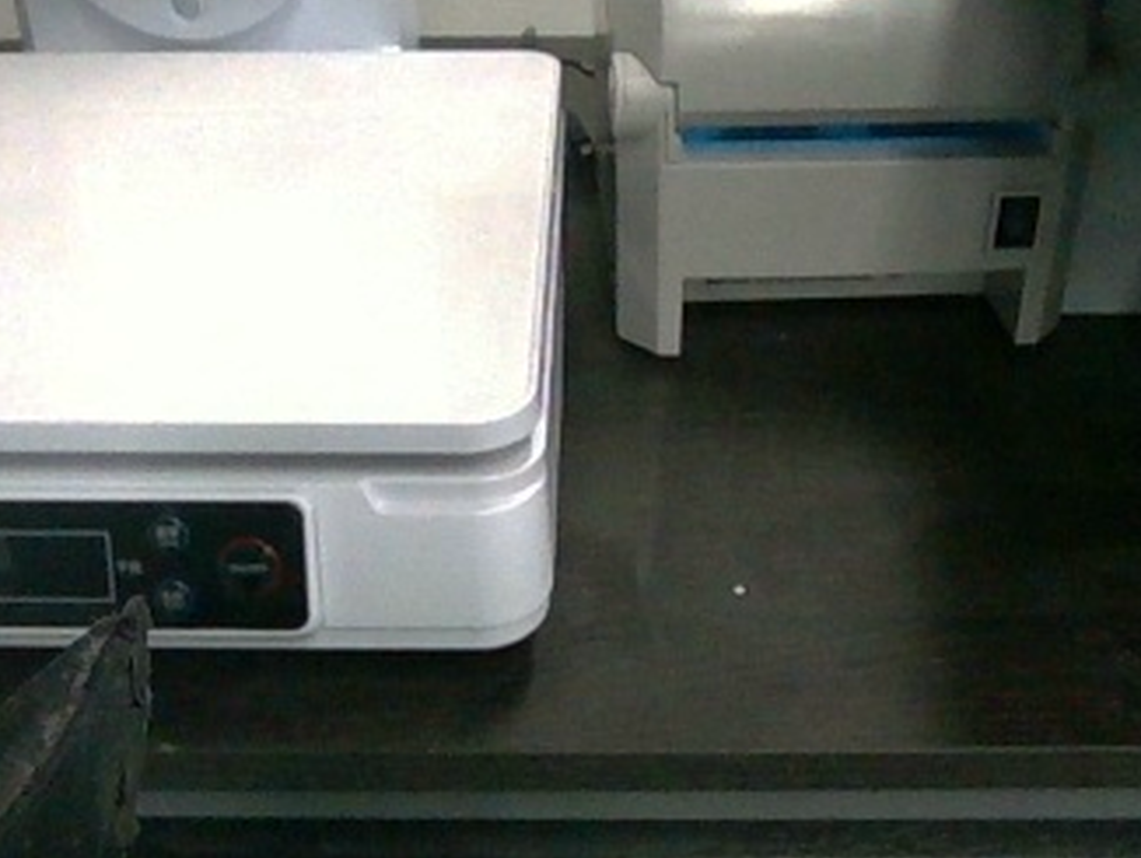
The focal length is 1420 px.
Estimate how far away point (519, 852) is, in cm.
39.2
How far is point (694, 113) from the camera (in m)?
0.501
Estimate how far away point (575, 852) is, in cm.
39.2
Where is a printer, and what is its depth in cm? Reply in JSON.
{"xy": [841, 78], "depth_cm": 49.4}
